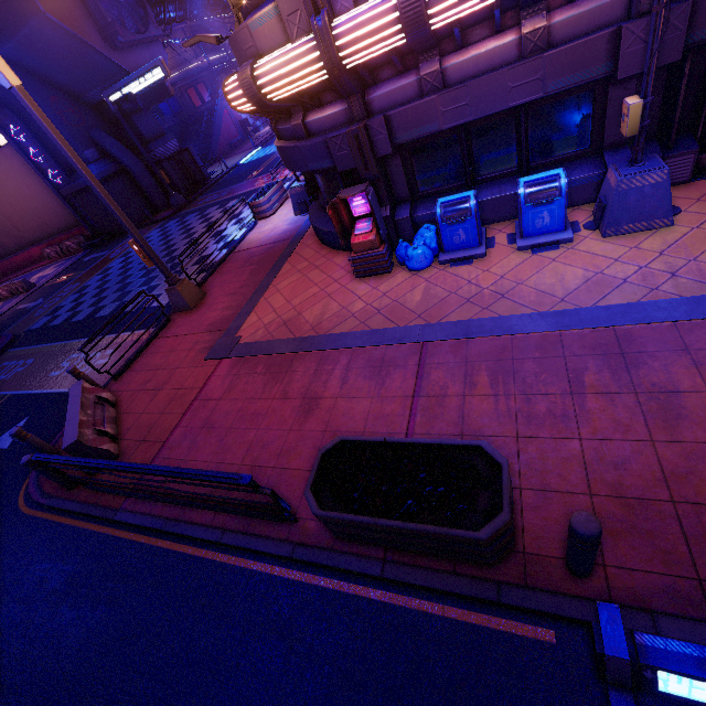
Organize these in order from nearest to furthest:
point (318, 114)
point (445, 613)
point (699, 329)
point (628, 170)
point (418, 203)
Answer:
point (445, 613)
point (699, 329)
point (628, 170)
point (318, 114)
point (418, 203)

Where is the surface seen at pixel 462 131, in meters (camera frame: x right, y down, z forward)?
(2.35, -4.73, 7.55)

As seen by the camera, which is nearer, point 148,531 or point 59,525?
point 148,531

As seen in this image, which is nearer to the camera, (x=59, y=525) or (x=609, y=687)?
(x=609, y=687)

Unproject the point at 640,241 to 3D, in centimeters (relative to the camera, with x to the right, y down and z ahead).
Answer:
(521, -203, 640)

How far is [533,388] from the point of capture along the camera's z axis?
505 centimetres

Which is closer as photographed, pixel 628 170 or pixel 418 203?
pixel 628 170

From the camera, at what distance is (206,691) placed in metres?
4.02

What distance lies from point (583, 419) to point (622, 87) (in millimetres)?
6574

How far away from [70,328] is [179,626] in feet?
50.3

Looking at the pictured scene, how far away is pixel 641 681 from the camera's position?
114 inches

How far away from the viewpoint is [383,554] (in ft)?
13.8

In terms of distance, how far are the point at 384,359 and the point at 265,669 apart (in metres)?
4.60

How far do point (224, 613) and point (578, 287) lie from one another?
7.33 meters

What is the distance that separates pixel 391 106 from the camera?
25.2ft

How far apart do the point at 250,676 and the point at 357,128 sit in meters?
9.22

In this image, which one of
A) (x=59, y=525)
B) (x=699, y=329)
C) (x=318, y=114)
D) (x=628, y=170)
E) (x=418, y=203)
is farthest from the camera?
(x=418, y=203)

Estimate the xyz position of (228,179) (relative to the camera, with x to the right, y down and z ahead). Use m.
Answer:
(-9.84, -13.77, 27.98)

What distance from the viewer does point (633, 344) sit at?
4980 mm

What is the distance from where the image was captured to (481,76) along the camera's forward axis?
675 centimetres

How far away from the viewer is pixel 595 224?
7121 mm

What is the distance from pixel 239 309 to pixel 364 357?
5.09 m

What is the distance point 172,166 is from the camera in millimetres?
26797
